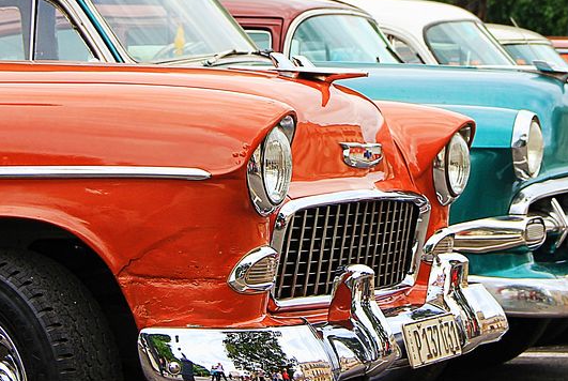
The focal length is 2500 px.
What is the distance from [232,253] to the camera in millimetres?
6585

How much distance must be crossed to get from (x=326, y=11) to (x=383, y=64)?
1.18 meters

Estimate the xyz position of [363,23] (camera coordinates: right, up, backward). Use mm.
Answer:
(491, 1039, -15481)

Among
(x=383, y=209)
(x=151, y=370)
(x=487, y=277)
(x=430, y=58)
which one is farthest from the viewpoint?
(x=430, y=58)

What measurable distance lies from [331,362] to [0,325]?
895mm

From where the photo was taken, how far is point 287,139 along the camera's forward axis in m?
6.84

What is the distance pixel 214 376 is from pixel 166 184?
520mm

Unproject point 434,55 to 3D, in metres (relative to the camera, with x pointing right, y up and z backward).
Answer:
(1.03, 0.92, -16.99)

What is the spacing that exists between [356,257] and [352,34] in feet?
24.9

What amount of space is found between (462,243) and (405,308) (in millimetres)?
3280

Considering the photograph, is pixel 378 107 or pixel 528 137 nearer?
pixel 378 107

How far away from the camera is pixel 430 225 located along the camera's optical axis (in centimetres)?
853

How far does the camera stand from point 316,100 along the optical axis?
755 centimetres

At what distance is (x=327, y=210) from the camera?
23.9ft

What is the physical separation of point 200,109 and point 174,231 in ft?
1.20

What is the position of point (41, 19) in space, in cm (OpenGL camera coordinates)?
(-108, 76, -1111)

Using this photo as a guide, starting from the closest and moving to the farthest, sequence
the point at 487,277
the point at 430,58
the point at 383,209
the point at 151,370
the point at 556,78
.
1. the point at 151,370
2. the point at 383,209
3. the point at 487,277
4. the point at 556,78
5. the point at 430,58

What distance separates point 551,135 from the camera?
1223cm

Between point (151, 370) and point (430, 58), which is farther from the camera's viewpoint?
point (430, 58)

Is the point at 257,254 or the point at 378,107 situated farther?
the point at 378,107

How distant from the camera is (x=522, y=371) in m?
12.5

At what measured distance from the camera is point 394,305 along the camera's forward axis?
798 centimetres

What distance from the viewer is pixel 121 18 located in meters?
11.3
